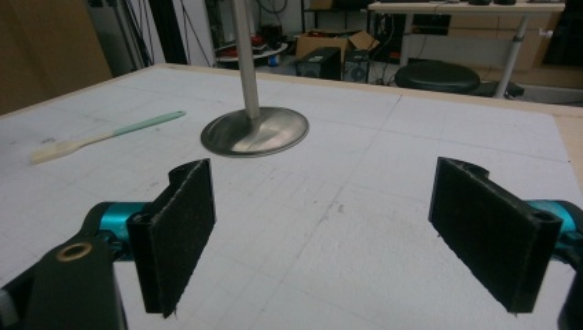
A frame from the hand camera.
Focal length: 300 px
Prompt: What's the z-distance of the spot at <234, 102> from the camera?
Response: Approximately 20.0 inches

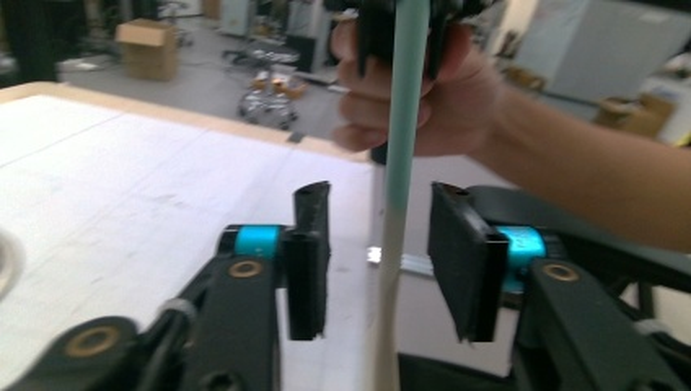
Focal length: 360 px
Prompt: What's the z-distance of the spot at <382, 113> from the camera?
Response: Approximately 8.2 inches

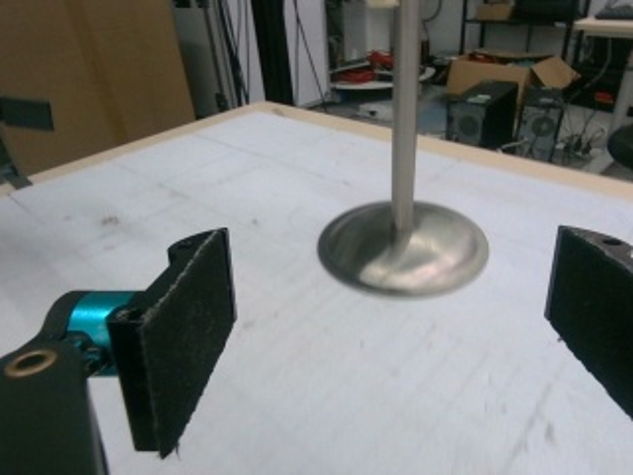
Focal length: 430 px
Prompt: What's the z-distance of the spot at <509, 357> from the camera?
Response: Approximately 10.3 inches

